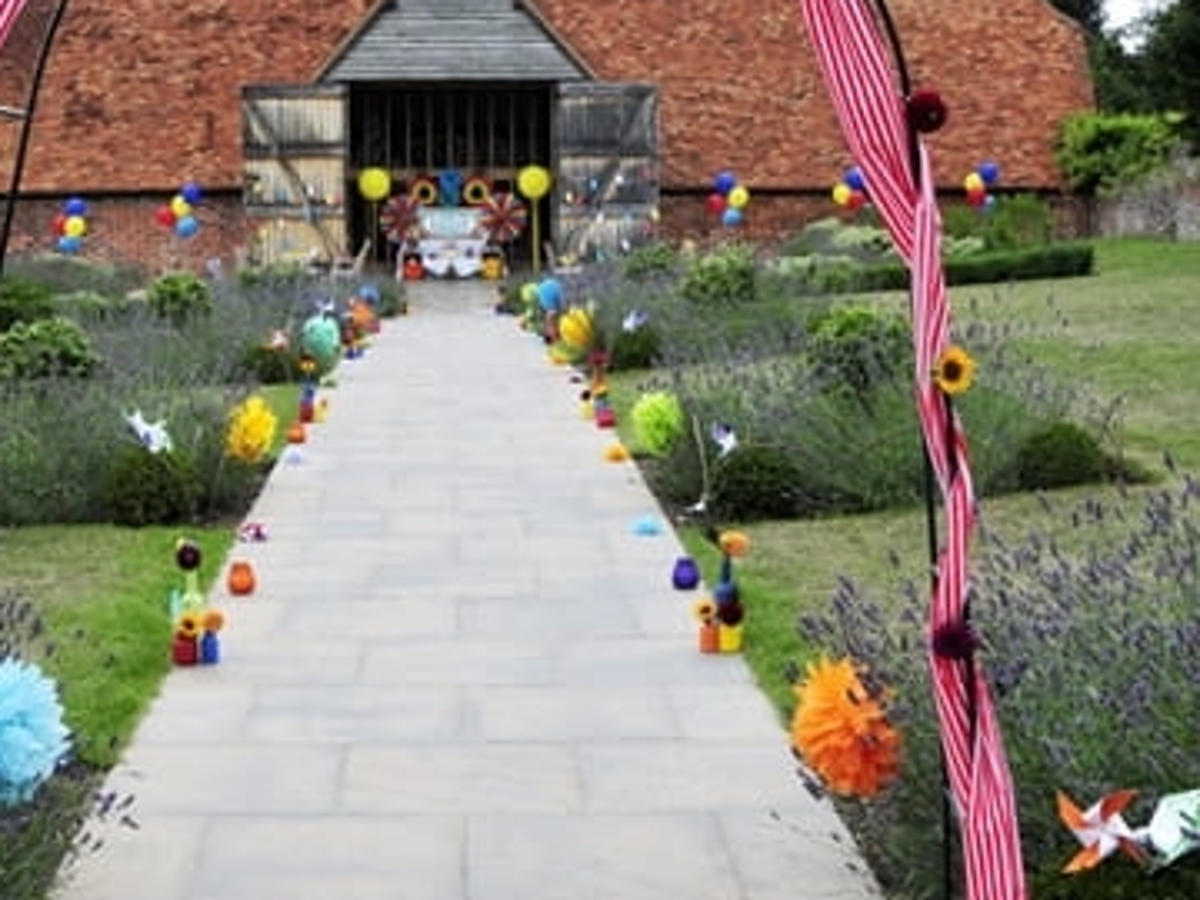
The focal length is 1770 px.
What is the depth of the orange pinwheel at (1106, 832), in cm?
382.4
